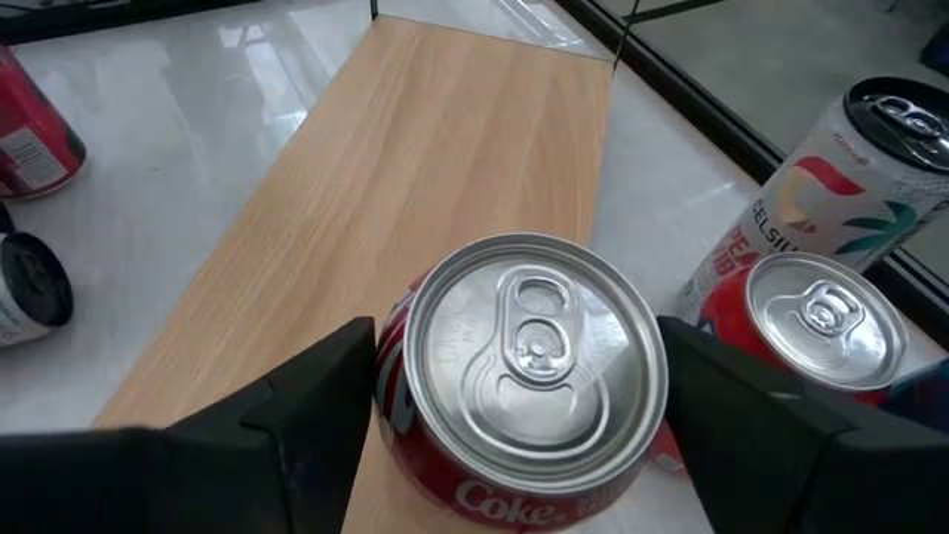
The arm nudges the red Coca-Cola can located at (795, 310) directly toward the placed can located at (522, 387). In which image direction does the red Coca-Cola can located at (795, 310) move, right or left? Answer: left
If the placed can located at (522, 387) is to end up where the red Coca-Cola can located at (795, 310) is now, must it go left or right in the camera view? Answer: right
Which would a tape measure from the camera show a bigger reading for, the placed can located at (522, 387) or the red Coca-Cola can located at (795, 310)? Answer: the red Coca-Cola can
